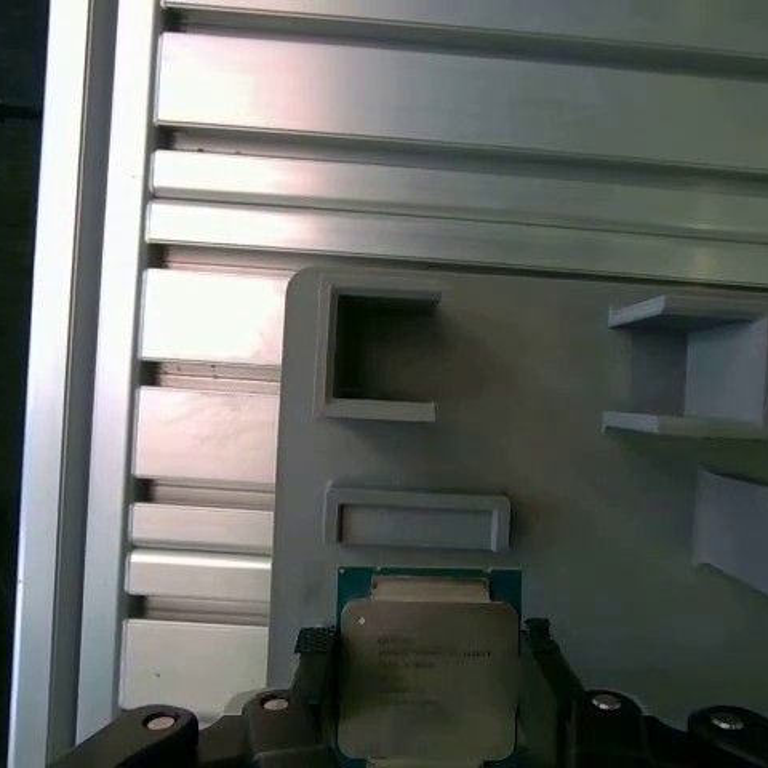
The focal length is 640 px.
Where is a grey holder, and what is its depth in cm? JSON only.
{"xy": [701, 383], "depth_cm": 20.5}
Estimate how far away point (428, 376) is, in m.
0.211
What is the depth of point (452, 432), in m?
0.211
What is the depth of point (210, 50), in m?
0.214
